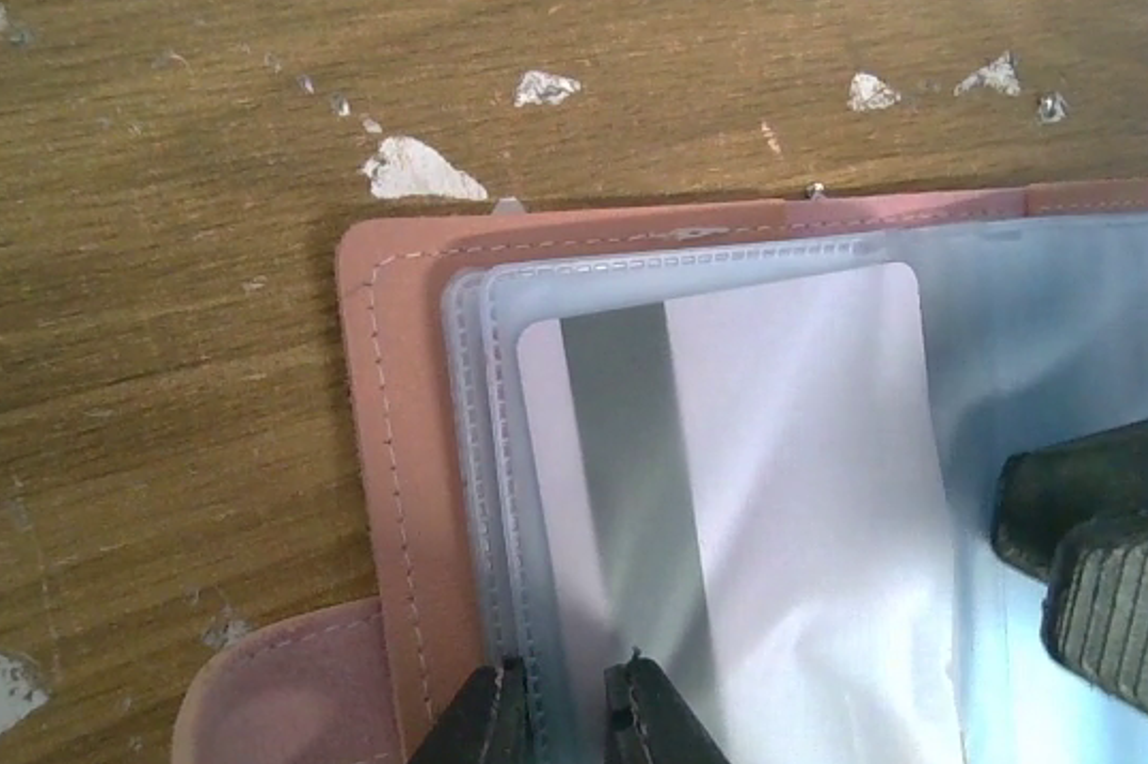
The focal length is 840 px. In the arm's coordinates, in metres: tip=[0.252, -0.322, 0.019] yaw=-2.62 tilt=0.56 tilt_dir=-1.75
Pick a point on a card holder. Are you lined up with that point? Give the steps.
Card holder: at (397, 540)
Going straight down, the gripper lands at: (561, 718)
Gap right in the picture ≈ -0.017 m
Gap up in the picture ≈ 0.021 m
Picture right, in the arm's axes = (cos(yaw), sin(yaw)) = (cos(-2.62), sin(-2.62)) = (-0.867, -0.498)
Picture up, in the arm's axes = (-sin(yaw), cos(yaw)) = (0.498, -0.867)
Move = gap right * picture right + gap up * picture up = -0.017 * (-0.867, -0.498) + 0.021 * (0.498, -0.867) = (0.025, -0.010) m
Goal = tip + move = (0.252, -0.322) + (0.025, -0.010) = (0.277, -0.332) m
Distance to move = sqrt(0.025^2 + (-0.010)^2) = 0.027 m
Lined up (within 0.02 m)? 0.027 >= 0.02, so no
